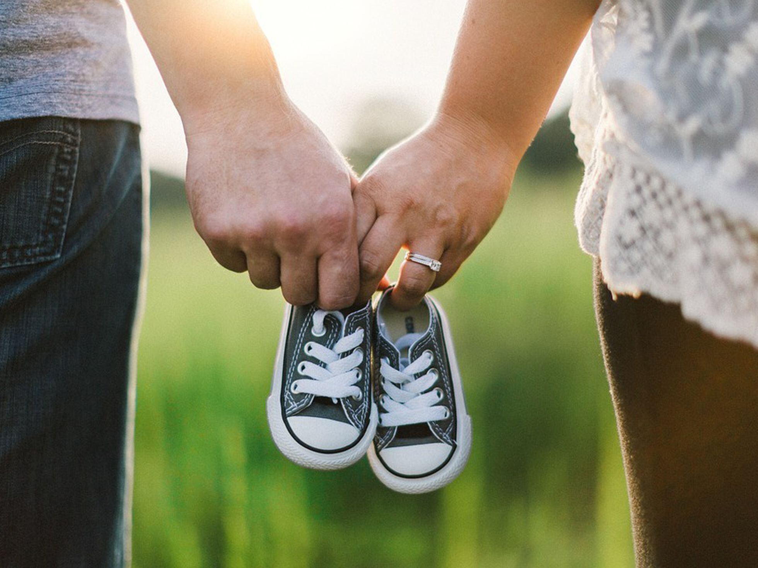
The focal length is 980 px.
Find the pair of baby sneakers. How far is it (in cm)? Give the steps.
Location: (371, 393)
Opposite edges: (280, 346), (469, 443)
Span in pixels = √((469 − 280)² + (443 − 346)²) = 212 px
Real span ≈ 12.4 cm
Distance = focal length × real span / span in pixels = 980 × 12.4 / 212 = 57.3 cm
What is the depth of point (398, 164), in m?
0.55
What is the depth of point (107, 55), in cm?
56.5
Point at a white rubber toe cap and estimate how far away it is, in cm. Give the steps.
Location: (323, 432)
Opposite edges: (289, 426), (357, 438)
Span in pixels = √((357 − 289)² + (438 − 426)²) = 69 px
Real span ≈ 3.8 cm
Distance = focal length × real span / span in pixels = 980 × 3.8 / 69 = 54.0 cm
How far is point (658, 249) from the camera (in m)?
0.38
